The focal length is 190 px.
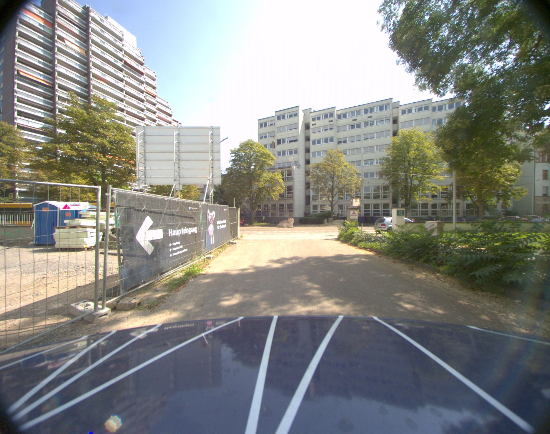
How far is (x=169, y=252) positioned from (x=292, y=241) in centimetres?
861

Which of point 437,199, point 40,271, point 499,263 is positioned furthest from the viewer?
point 437,199

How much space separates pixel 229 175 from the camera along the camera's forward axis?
2951 cm

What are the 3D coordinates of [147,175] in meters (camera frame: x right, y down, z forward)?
(-7.63, -2.61, 11.46)

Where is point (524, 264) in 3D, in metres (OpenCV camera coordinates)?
(3.97, 0.72, 3.09)

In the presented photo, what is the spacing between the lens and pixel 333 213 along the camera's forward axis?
3999cm

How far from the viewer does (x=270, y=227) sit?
2696 centimetres

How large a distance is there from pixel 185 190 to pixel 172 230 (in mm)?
30259

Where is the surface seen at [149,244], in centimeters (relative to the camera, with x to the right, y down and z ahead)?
(-269, 53, 412)

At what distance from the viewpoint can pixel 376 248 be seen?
25.3 feet

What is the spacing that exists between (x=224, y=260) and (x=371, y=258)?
5.47 m

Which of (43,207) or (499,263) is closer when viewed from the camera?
(43,207)

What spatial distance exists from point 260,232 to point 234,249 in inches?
413

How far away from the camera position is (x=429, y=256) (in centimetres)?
508

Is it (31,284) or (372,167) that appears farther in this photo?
(372,167)

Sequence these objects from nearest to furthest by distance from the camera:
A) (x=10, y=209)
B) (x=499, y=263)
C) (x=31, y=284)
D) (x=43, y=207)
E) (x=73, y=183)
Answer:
(x=10, y=209) → (x=43, y=207) → (x=499, y=263) → (x=31, y=284) → (x=73, y=183)

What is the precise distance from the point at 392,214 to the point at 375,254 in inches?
265

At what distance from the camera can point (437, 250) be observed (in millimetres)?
5233

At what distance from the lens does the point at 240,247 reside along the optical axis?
386 inches

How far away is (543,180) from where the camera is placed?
3972cm

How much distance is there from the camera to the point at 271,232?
63.3 feet

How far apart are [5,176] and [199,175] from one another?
1886cm

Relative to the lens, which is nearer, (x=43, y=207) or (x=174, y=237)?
(x=43, y=207)
